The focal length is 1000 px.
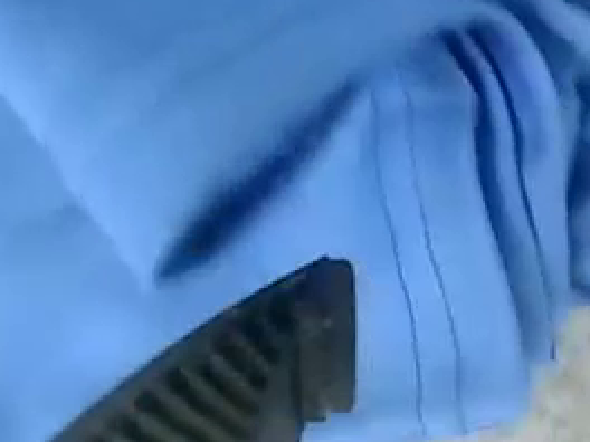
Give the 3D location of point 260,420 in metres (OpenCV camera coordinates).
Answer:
(-0.003, 0.020, 0.107)

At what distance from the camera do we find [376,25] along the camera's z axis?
0.128m

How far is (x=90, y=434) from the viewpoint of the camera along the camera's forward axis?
101mm

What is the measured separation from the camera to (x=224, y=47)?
0.421 feet

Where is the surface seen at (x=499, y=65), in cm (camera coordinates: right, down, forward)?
(2.8, -2.1, 13.7)

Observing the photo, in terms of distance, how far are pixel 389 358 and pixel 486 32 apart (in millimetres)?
53

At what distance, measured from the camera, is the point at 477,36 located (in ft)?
0.438

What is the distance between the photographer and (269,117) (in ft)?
0.422

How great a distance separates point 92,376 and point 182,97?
61 mm

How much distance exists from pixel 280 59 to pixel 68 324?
0.065 m

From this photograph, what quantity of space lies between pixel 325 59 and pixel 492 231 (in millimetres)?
39

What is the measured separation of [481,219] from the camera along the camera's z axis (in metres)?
0.145

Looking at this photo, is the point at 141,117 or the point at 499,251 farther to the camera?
the point at 499,251

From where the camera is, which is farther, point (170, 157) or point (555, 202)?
point (555, 202)

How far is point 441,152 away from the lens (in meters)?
0.140

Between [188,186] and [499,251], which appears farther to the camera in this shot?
[499,251]

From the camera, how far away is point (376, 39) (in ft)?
0.419

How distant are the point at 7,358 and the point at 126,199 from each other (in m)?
0.055

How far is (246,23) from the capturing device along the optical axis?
0.422ft

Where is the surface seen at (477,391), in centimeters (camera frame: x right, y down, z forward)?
(2.8, 2.7, 15.8)
